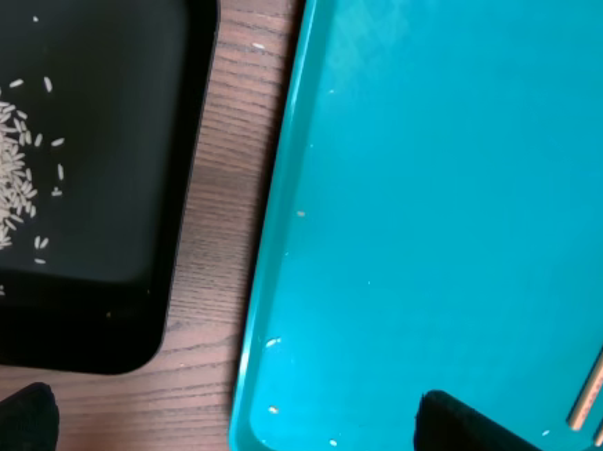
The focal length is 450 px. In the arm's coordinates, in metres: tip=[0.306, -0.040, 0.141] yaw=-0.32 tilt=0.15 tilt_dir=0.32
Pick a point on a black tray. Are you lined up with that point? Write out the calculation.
Black tray: at (129, 207)
Spot straight below the gripper: (203, 212)
Gap right in the image ≈ -0.037 m
Gap up in the image ≈ 0.004 m
Image right, in the arm's axes = (cos(yaw), sin(yaw)) = (cos(-0.32), sin(-0.32)) = (0.949, -0.315)
Image up, in the arm's axes = (-sin(yaw), cos(yaw)) = (0.315, 0.949)
Move = gap right * image right + gap up * image up = -0.037 * (0.949, -0.315) + 0.004 * (0.315, 0.949) = (-0.034, 0.015) m
Target = tip + move = (0.306, -0.040) + (-0.034, 0.015) = (0.272, -0.025) m
Length of the move = sqrt((-0.034)^2 + 0.015^2) = 0.037 m
Lined up (within 0.02 m)? 0.037 >= 0.02, so no
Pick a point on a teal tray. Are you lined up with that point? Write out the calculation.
Teal tray: at (445, 207)
Spot straight below the gripper: (203, 212)
Gap right in the image ≈ 0.132 m
Gap up in the image ≈ 0.000 m
Image right, in the arm's axes = (cos(yaw), sin(yaw)) = (cos(-0.32), sin(-0.32)) = (0.949, -0.315)
Image up, in the arm's axes = (-sin(yaw), cos(yaw)) = (0.315, 0.949)
Move = gap right * image right + gap up * image up = 0.132 * (0.949, -0.315) + 0.000 * (0.315, 0.949) = (0.125, -0.042) m
Target = tip + move = (0.306, -0.040) + (0.125, -0.042) = (0.431, -0.082) m
Length of the move = sqrt(0.125^2 + (-0.042)^2) = 0.132 m
Lined up (within 0.02 m)? 0.132 >= 0.02, so no
